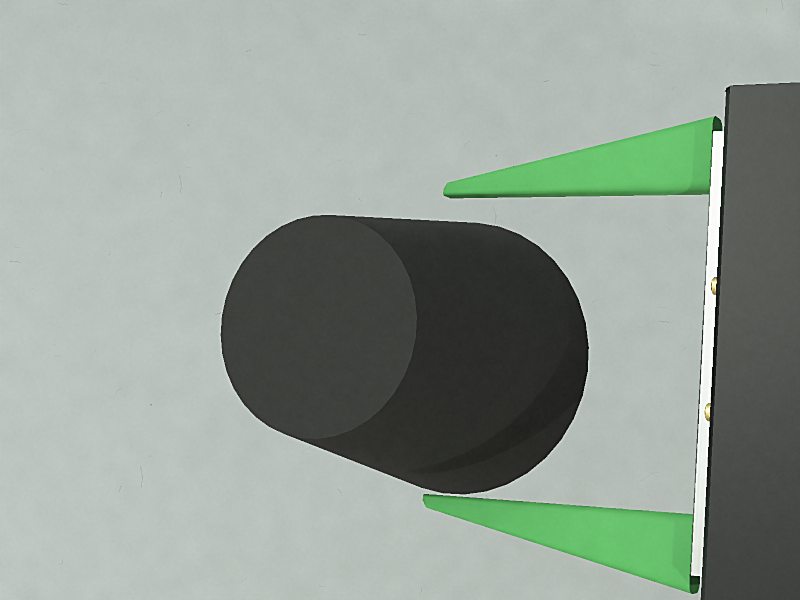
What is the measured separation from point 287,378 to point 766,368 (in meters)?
0.130

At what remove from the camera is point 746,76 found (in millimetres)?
2007

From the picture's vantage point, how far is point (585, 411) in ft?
5.790

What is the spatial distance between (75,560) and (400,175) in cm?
56.3

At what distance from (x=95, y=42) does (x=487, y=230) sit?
1.475 meters

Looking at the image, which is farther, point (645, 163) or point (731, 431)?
point (645, 163)

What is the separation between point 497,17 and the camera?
2.011 metres

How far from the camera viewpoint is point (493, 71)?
6.466 ft

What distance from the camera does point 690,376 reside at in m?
1.798

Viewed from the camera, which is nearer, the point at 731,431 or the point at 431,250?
the point at 731,431

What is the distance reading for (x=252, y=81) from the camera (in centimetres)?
192.8

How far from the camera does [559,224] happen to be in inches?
73.85

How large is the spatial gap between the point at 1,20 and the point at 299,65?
0.344 m

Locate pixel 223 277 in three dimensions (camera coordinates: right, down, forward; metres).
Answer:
(-0.188, -0.024, 1.798)

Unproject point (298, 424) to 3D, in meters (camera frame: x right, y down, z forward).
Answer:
(-0.028, 0.034, 0.466)

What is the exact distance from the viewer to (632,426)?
1762 mm

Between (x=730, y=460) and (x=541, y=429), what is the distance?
0.088 m

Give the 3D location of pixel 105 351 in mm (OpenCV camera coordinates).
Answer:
(-304, 53, 1741)

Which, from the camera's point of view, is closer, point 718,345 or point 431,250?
point 718,345

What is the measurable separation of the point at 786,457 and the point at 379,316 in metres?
0.114

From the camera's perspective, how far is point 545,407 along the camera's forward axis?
1.692 ft
